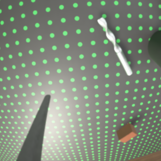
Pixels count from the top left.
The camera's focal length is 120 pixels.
Taken left-right from the claw, the block at (126, 132) is located 6.0 cm right.
The left-right offset of the drill bit with respect to the end effector is 1.9 cm right.
To be level with the block at (126, 132), the gripper must still advance 4.1 cm.
Measured along the approach axis, the fingertips are short of the drill bit by 7.7 cm.
